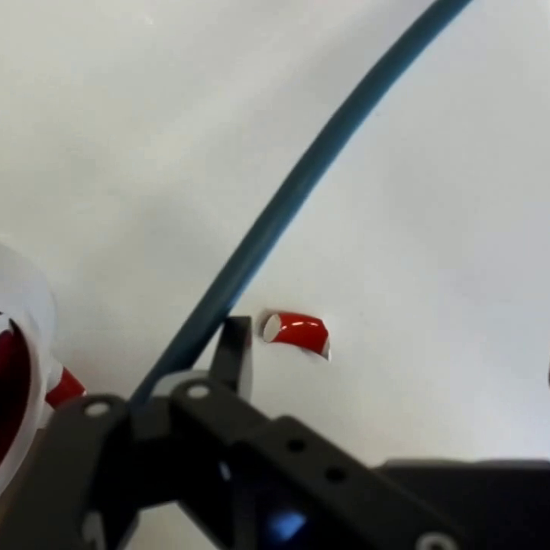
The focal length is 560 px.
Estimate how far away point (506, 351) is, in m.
0.321
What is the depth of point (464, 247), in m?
0.282
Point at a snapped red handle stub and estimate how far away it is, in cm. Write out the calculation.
Location: (296, 329)
Opposite edges: (266, 323), (329, 340)
Span in the image = sqrt((329 - 266)^2 + (340 - 323)^2) = 65 px
Actual span ≈ 3.4 cm
Depth = focal length * actual span / span in the image = 560 * 3.4 / 65 = 29.3 cm
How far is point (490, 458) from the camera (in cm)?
36.1
